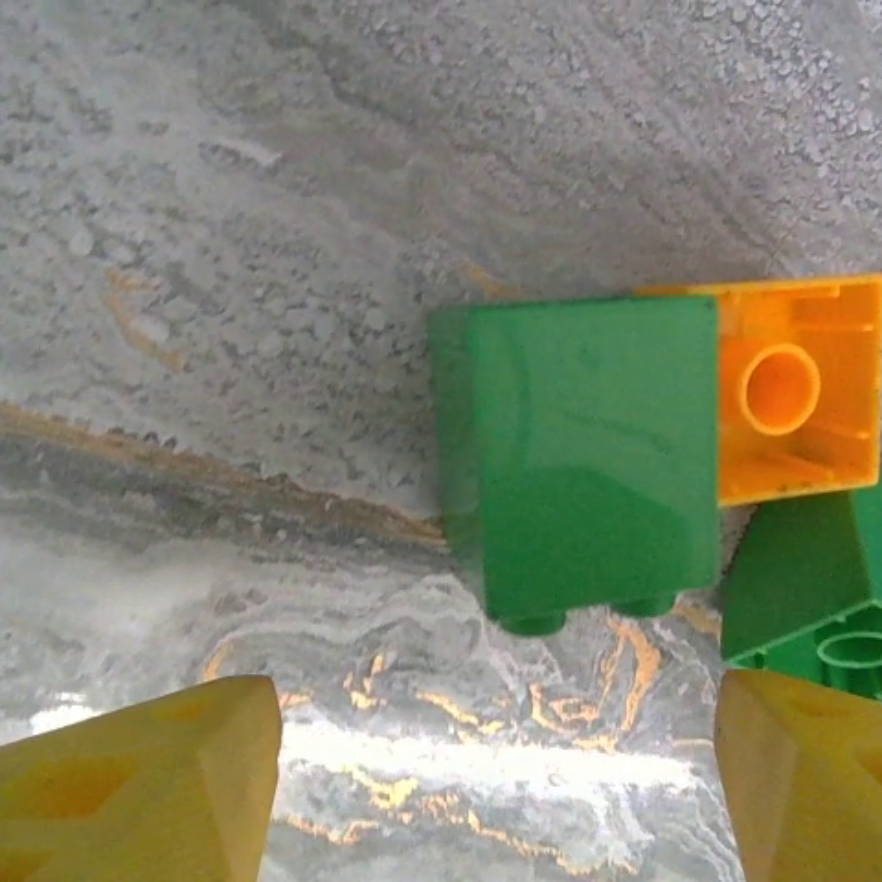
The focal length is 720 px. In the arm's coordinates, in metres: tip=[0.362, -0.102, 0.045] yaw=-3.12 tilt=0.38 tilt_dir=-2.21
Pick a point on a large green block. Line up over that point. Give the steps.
Large green block: pixel (577, 462)
Spot straight below the gripper: (451, 622)
Error right in the picture ≈ 0.011 m
Error up in the picture ≈ 0.033 m
Picture right, in the arm's axes = (cos(yaw), sin(yaw)) = (cos(-3.12), sin(-3.12)) = (-1.000, -0.022)
Picture up, in the arm's axes = (-sin(yaw), cos(yaw)) = (0.022, -1.000)
Move = error right · picture right + error up · picture up = 0.011 · (-1.000, -0.022) + 0.033 · (0.022, -1.000) = (-0.010, -0.033) m
New position = tip + move = (0.362, -0.102) + (-0.010, -0.033) = (0.352, -0.135) m
Length of the move = √((-0.010)² + (-0.033)²) = 0.034 m
Already lined up (within 0.02 m)? 0.034 ≥ 0.02, so no
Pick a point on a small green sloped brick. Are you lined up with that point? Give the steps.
Small green sloped brick: pixel (862, 579)
Spot straight below the gripper: (451, 622)
Error right in the picture ≈ 0.057 m
Error up in the picture ≈ 0.013 m
Picture right, in the arm's axes = (cos(yaw), sin(yaw)) = (cos(-3.12), sin(-3.12)) = (-1.000, -0.022)
Picture up, in the arm's axes = (-sin(yaw), cos(yaw)) = (0.022, -1.000)
Move = error right · picture right + error up · picture up = 0.057 · (-1.000, -0.022) + 0.013 · (0.022, -1.000) = (-0.057, -0.014) m
New position = tip + move = (0.362, -0.102) + (-0.057, -0.014) = (0.305, -0.116) m
Length of the move = √((-0.057)² + (-0.014)²) = 0.059 m
Lined up (within 0.02 m)? 0.059 ≥ 0.02, so no
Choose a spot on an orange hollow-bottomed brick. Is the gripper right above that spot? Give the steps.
Orange hollow-bottomed brick: pixel (798, 386)
Spot straight below the gripper: (451, 622)
Error right in the picture ≈ 0.050 m
Error up in the picture ≈ 0.041 m
Picture right, in the arm's axes = (cos(yaw), sin(yaw)) = (cos(-3.12), sin(-3.12)) = (-1.000, -0.022)
Picture up, in the arm's axes = (-sin(yaw), cos(yaw)) = (0.022, -1.000)
Move = error right · picture right + error up · picture up = 0.050 · (-1.000, -0.022) + 0.041 · (0.022, -1.000) = (-0.049, -0.042) m
New position = tip + move = (0.362, -0.102) + (-0.049, -0.042) = (0.313, -0.144) m
Length of the move = √((-0.049)² + (-0.042)²) = 0.065 m
Lined up (within 0.02 m)? 0.065 ≥ 0.02, so no
